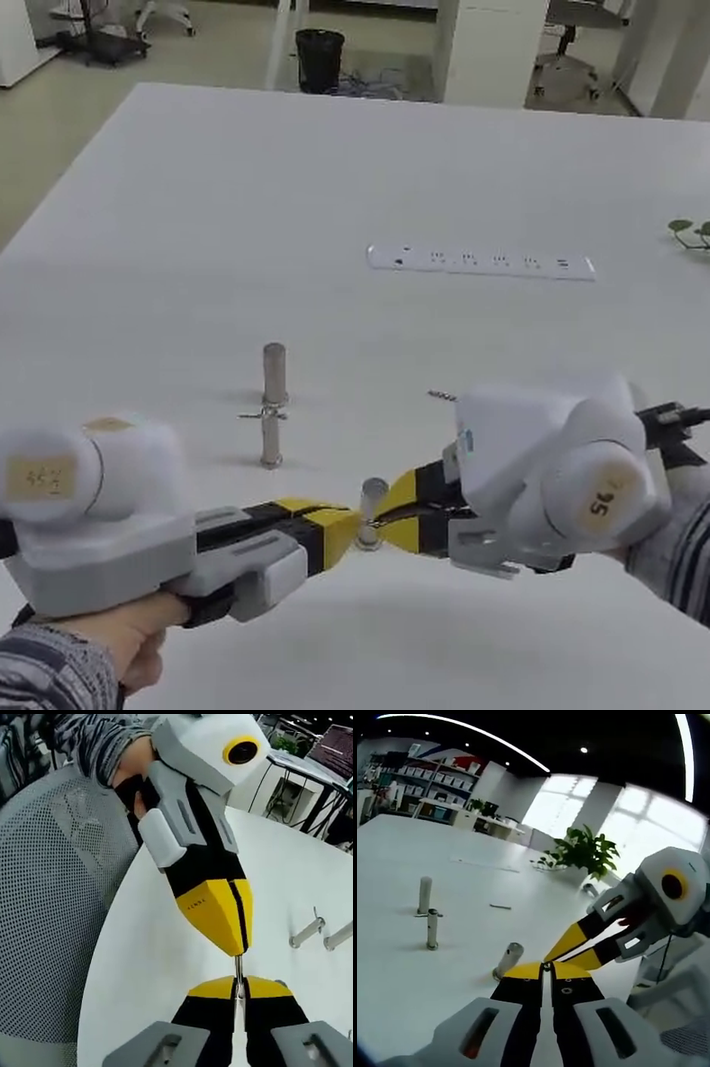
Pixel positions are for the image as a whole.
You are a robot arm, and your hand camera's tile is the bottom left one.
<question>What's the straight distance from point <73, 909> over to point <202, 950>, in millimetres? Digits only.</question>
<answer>162</answer>
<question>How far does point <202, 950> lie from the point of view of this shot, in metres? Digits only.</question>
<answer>0.211</answer>
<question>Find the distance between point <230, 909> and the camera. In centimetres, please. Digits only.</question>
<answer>9.7</answer>
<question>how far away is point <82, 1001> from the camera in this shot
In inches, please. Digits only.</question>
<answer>6.3</answer>
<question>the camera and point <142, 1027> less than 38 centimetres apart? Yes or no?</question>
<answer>yes</answer>
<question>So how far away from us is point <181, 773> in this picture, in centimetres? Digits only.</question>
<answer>11.5</answer>
